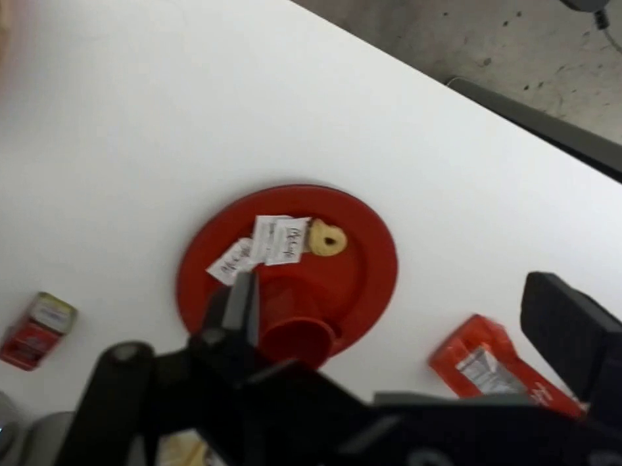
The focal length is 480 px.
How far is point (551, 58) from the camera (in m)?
1.389
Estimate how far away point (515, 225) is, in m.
0.598
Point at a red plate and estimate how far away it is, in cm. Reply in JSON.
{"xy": [350, 278], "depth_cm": 59.6}
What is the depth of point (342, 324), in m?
0.615
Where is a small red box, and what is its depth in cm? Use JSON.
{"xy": [35, 334], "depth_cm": 51.6}
